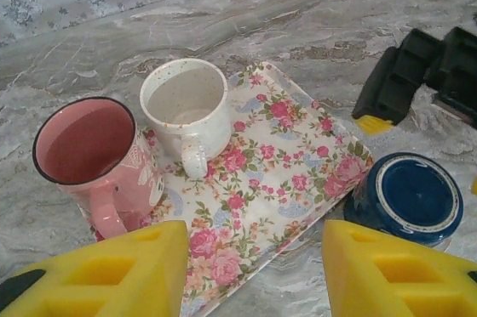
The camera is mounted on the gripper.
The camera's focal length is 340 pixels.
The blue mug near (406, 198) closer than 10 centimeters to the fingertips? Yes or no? no
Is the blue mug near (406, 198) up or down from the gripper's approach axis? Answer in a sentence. For pointing at the blue mug near (406, 198), the required vertical shift in the end effector's frame is down.
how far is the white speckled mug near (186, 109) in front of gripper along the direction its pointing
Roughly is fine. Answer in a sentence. The white speckled mug near (186, 109) is 31 centimeters ahead.
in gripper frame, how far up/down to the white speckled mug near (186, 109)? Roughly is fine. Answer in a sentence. For the arm to point straight at the white speckled mug near (186, 109), its up/down shift in the gripper's frame is 10 centimeters down.
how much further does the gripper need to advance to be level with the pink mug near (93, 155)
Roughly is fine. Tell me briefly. Around 22 centimeters forward.
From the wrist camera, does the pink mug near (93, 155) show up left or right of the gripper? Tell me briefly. Left!
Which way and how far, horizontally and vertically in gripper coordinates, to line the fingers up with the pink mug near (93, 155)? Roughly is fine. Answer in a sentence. Aligning the claw with the pink mug near (93, 155) in the tool frame takes 17 centimeters to the left and 12 centimeters down.
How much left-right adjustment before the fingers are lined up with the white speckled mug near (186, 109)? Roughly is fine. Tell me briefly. 8 centimeters to the left or so.
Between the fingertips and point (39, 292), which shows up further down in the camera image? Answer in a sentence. Point (39, 292) is further down in the camera image.
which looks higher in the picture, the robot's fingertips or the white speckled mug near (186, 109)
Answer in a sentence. The white speckled mug near (186, 109) is higher in the picture.
